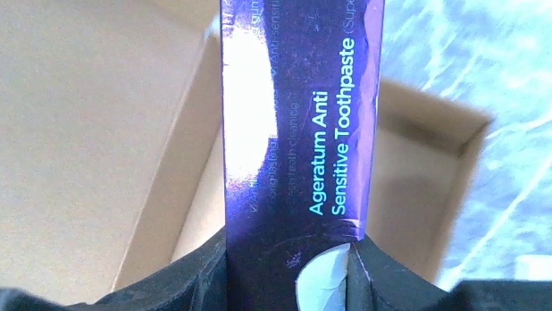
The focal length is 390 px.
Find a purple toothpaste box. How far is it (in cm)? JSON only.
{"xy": [301, 12], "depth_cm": 9.8}
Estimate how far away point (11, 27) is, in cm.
29.9
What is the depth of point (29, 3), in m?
0.300
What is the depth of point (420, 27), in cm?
30.7
